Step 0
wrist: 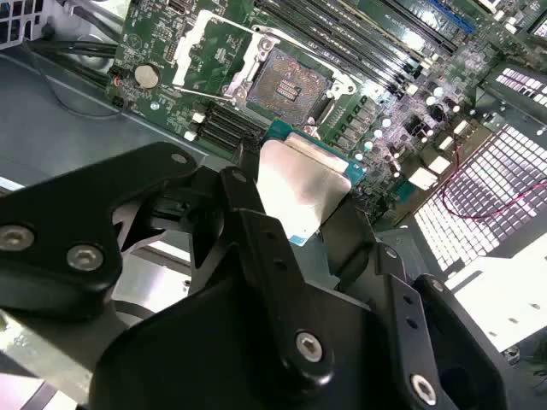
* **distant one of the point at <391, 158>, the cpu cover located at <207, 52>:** The point at <391, 158>
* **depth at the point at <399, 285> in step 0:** 0.095 metres
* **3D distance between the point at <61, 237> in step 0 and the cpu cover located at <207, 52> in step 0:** 0.260 metres
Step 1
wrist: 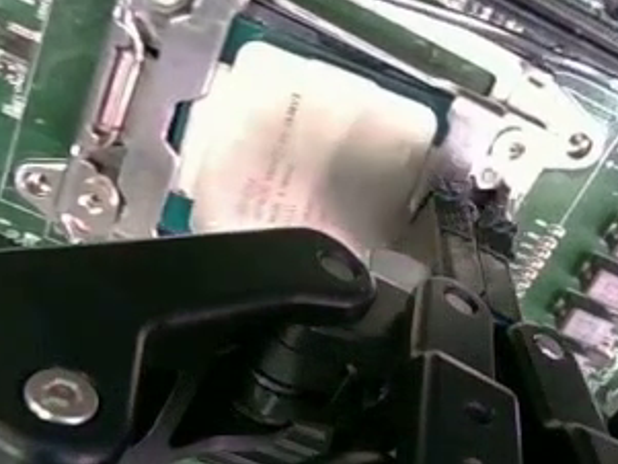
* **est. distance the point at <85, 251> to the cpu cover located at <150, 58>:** 0.070 metres
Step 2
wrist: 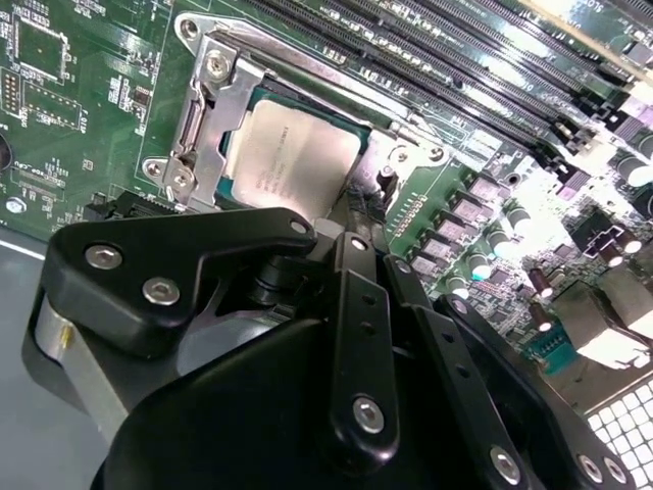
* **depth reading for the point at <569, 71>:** 0.127 metres
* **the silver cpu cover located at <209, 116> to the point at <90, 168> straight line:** 0.061 metres
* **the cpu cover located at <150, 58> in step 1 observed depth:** 0.154 metres
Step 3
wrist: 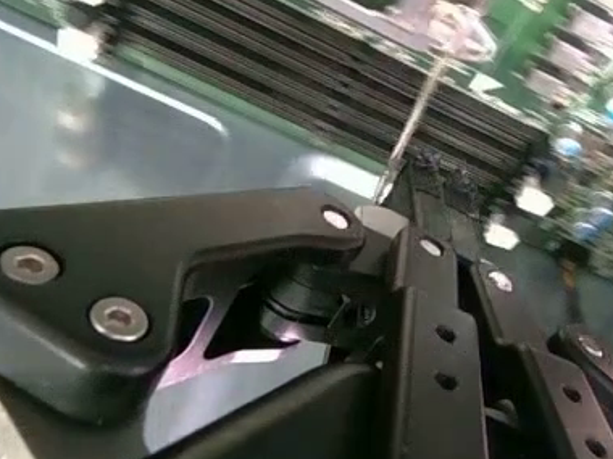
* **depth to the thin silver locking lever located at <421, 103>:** 0.201 metres
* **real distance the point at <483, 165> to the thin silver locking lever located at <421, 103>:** 0.031 metres
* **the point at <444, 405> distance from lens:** 0.075 metres
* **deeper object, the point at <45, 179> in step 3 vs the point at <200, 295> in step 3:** The point at <45, 179> in step 3
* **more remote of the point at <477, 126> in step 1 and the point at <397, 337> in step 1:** The point at <477, 126> in step 1
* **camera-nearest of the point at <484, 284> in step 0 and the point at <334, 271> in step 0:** The point at <334, 271> in step 0
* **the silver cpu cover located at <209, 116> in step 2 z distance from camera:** 0.140 metres
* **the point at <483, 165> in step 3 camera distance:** 0.211 metres
